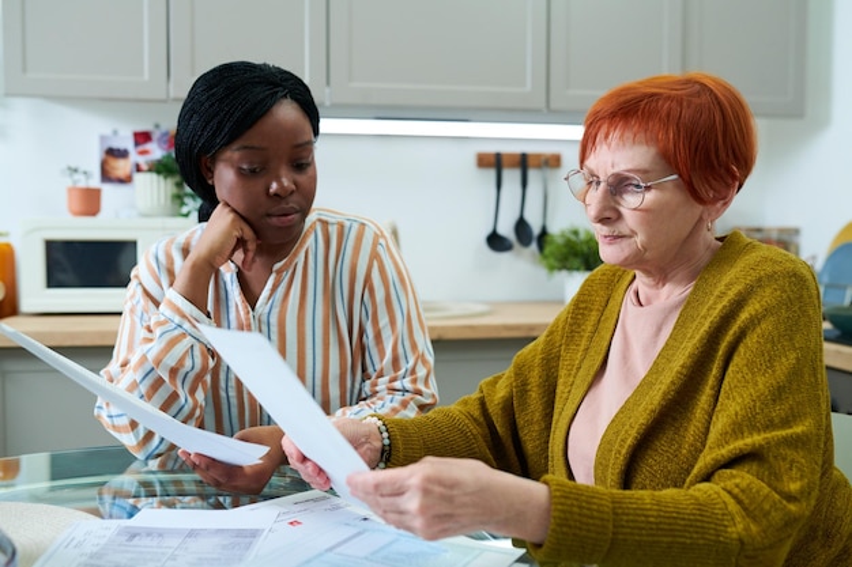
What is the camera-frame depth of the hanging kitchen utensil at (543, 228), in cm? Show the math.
Edge pixels: (548, 160), (540, 254)
Real span parallel to the image plane ≈ 33.9 cm
Apparent span = √((548 - 540)² + (254 - 160)²) = 94 px
Focal length ≈ 880 px
Depth = focal length · real span / apparent span = 880 · 33.9 / 94 = 317.4 cm
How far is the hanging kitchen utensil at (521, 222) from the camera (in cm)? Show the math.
Edge pixels: (520, 154), (527, 247)
Real span parallel to the image plane ≈ 33.5 cm
Apparent span = √((527 - 520)² + (247 - 154)²) = 93 px
Depth = focal length · real span / apparent span = 880 · 33.5 / 93 = 317.0 cm
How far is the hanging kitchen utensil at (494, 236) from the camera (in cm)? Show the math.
Edge pixels: (495, 153), (508, 251)
Real span parallel to the image plane ≈ 35.4 cm
Apparent span = √((508 - 495)² + (251 - 153)²) = 99 px
Depth = focal length · real span / apparent span = 880 · 35.4 / 99 = 314.7 cm
